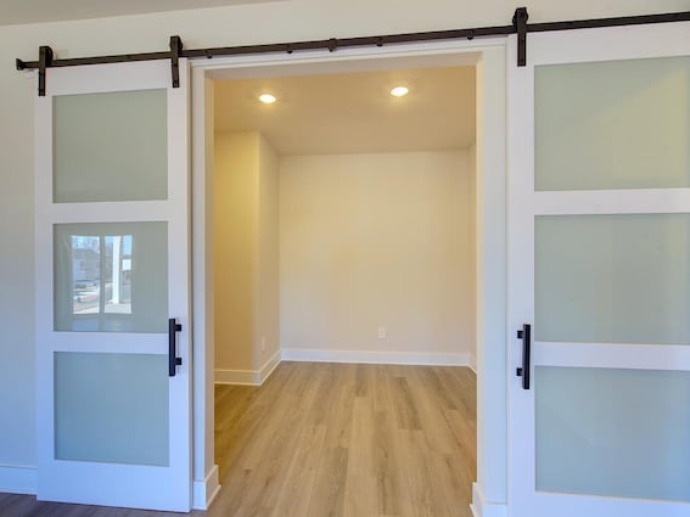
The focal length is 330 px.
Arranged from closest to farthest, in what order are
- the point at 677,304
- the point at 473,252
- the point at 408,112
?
the point at 677,304 → the point at 408,112 → the point at 473,252

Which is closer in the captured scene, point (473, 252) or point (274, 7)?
point (274, 7)

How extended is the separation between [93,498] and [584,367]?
256 centimetres

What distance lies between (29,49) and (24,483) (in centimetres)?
243

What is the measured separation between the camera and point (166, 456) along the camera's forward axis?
1.67m

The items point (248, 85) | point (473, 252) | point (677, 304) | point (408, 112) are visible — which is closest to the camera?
point (677, 304)

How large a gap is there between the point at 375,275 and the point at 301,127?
1.96m

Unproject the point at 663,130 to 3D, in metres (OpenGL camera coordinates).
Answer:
(1.42, 0.57, -1.54)

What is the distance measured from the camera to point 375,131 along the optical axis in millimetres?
3428

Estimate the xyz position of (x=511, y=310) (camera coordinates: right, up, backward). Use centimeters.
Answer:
(78, -25, -159)

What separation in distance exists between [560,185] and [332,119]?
2.08 metres

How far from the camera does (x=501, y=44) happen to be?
1606 mm

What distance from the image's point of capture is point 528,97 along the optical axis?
1.57m

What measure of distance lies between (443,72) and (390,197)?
6.35ft

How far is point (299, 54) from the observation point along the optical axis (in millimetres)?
1651

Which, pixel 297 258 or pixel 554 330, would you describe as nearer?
pixel 554 330

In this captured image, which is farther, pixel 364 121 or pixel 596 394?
pixel 364 121

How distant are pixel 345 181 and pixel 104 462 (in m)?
3.47

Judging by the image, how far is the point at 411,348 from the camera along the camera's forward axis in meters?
4.16

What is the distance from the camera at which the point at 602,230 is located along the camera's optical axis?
1.57 meters

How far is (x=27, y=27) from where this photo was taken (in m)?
1.74

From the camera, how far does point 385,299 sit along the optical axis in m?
4.19

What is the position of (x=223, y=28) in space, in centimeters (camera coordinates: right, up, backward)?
(-63, 118, -167)
